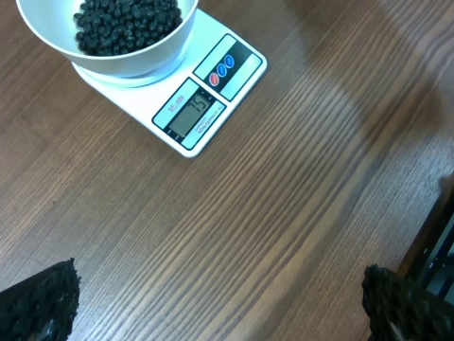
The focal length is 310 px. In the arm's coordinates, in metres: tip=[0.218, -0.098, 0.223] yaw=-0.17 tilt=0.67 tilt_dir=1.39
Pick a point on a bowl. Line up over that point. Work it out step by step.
Bowl: at (47, 14)
Where the gripper would land: (225, 250)
Gap right in the image ≈ -0.177 m
Gap up in the image ≈ 0.224 m
Image right, in the arm's axes = (cos(yaw), sin(yaw)) = (cos(-0.17), sin(-0.17)) = (0.986, -0.169)
Image up, in the arm's axes = (-sin(yaw), cos(yaw)) = (0.169, 0.986)
Move = gap right · image right + gap up · image up = -0.177 · (0.986, -0.169) + 0.224 · (0.169, 0.986) = (-0.137, 0.251) m
Target = tip + move = (0.218, -0.098) + (-0.137, 0.251) = (0.081, 0.153) m
Distance to move = √((-0.137)² + 0.251²) = 0.286 m
Lined up to begin with (within 0.02 m)? 0.286 ≥ 0.02, so no
